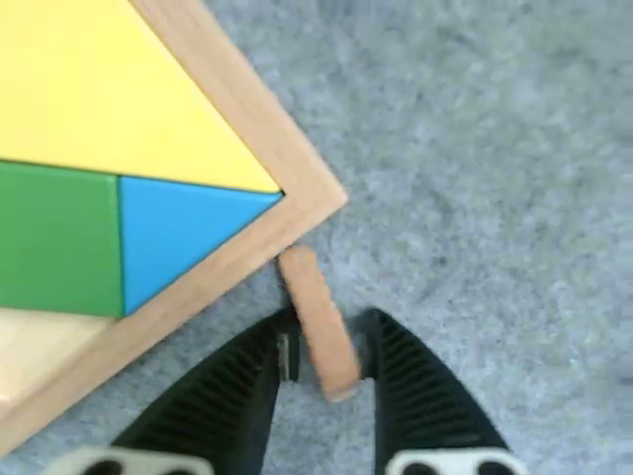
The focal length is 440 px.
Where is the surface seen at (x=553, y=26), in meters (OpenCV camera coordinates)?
(0.049, -0.046, 0.097)

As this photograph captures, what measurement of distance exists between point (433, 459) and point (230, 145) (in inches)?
2.79

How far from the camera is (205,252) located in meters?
0.103

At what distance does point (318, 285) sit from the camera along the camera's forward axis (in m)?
0.113

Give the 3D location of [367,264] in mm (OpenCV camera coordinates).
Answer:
(10, 7, 115)

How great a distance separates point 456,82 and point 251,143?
1.88 inches

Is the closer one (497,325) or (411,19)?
(411,19)

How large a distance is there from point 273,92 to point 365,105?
0.069 ft

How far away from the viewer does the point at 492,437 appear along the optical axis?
0.266ft

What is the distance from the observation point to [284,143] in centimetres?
9.5

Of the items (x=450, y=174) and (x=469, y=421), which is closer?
(x=469, y=421)

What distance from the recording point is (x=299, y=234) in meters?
0.103

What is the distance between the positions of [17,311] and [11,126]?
0.051 metres

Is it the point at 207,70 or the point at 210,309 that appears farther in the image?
the point at 210,309

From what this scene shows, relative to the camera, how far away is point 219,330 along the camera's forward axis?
0.397 feet

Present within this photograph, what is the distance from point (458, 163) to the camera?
0.350ft

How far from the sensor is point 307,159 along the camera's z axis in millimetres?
96

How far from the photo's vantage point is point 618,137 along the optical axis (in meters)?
0.106

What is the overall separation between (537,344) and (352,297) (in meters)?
0.054

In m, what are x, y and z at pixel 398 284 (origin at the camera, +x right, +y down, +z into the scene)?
(0.018, 0.012, 0.117)

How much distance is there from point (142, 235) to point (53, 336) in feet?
0.147
